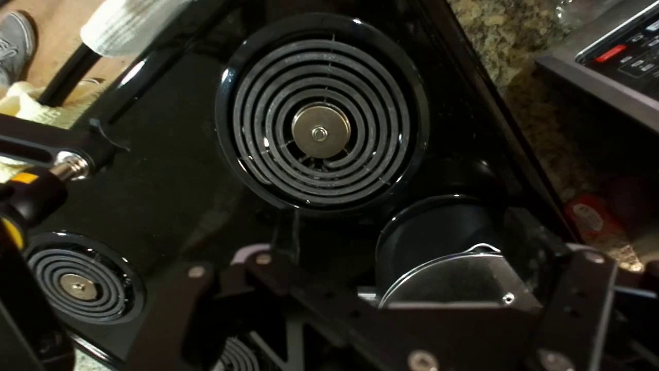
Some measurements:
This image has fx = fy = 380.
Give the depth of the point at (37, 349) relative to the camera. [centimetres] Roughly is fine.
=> Its depth is about 18 cm.
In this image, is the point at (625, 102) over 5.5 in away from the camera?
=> yes
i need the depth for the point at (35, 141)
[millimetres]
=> 249 mm from the camera.
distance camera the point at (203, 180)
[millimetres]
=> Approximately 463 mm.
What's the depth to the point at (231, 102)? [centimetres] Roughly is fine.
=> The camera is 40 cm from the point at (231, 102).
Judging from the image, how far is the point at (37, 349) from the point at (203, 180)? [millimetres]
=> About 295 mm.
